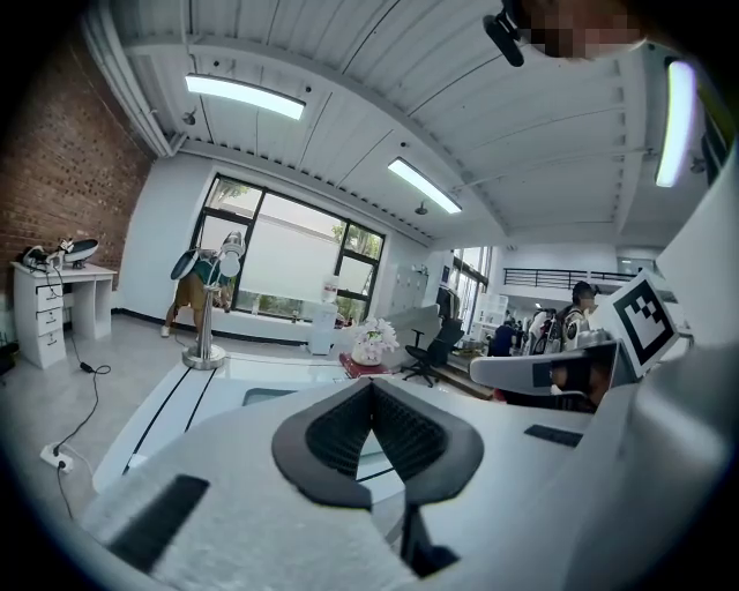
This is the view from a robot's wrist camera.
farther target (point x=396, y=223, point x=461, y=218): point x=396, y=223
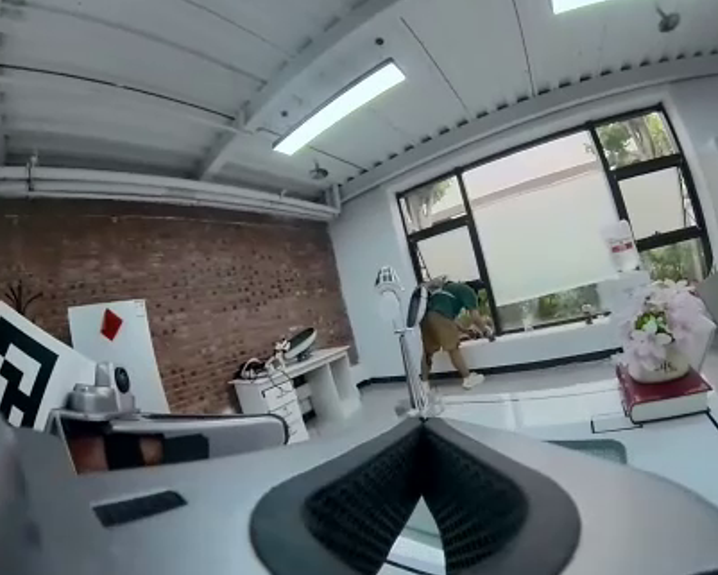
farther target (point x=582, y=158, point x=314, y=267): point x=314, y=267
